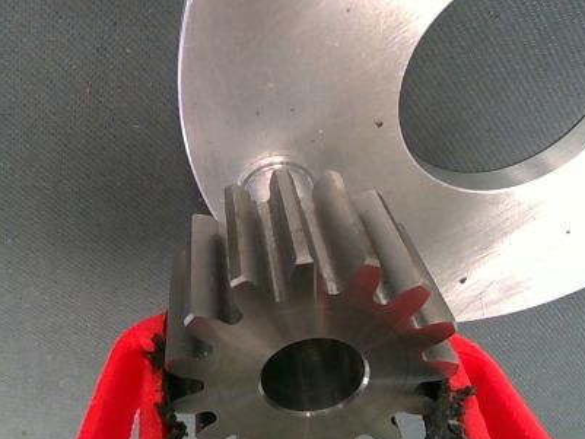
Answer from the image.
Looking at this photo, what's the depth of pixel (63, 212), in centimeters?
It's 12.4 centimeters away.
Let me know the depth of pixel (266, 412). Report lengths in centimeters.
Roughly 8.5 centimeters from the viewpoint.
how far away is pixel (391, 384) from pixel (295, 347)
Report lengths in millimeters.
Straight line: 15 millimeters.
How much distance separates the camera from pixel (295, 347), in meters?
0.089 meters from the camera.
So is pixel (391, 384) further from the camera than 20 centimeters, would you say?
no
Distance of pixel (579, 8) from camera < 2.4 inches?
no
